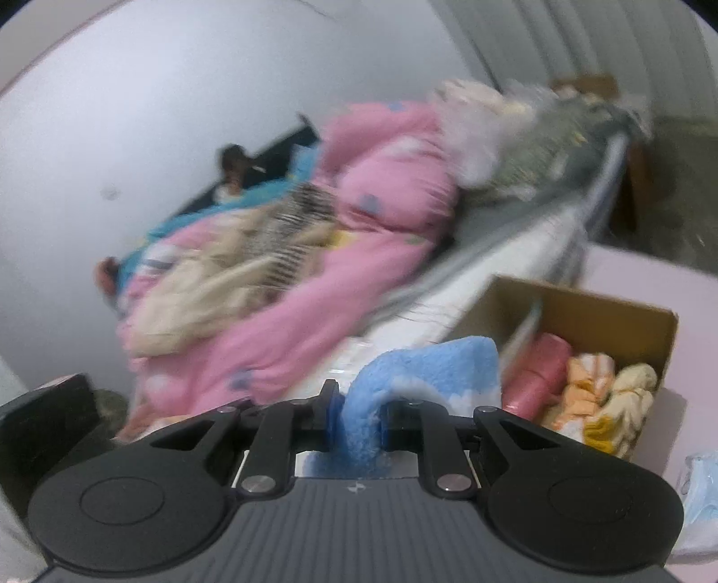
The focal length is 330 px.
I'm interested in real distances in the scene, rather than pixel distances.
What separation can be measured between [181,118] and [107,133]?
52.3 centimetres

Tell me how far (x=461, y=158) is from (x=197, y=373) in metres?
0.645

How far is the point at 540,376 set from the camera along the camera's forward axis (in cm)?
30.9

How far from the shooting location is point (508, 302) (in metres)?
0.349

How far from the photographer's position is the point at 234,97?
1853mm

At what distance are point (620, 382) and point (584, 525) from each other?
0.973 ft

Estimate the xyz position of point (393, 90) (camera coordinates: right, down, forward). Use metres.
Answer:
(0.304, -1.818, 2.389)

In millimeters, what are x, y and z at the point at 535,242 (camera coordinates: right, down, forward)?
(264, -96, 445)

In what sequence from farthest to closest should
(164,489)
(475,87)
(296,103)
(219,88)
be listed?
(296,103), (219,88), (475,87), (164,489)

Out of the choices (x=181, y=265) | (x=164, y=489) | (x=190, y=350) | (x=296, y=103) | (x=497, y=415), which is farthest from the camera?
(x=296, y=103)

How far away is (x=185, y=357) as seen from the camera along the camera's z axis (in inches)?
21.66

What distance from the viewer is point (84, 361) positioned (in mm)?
1721

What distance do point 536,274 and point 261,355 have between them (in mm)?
410

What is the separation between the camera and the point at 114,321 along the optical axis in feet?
5.875

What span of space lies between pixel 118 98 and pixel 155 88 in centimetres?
26.8

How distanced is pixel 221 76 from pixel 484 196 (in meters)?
2.131

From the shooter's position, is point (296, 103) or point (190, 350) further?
point (296, 103)

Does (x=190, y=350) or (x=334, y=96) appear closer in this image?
(x=190, y=350)

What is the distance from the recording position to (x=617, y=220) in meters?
0.962

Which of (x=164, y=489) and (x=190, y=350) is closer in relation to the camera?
(x=164, y=489)

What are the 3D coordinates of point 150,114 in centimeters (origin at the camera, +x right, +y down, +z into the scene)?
(-134.6, -125.5, 160.4)

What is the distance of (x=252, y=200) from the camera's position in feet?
4.739

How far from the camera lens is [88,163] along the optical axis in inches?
58.28
